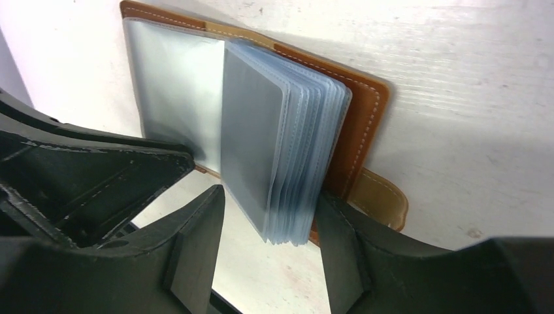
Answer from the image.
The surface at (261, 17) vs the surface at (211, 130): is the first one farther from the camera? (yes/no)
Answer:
no
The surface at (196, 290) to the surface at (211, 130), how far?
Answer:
approx. 10.4 cm
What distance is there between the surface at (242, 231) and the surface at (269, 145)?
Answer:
approx. 11.7 cm
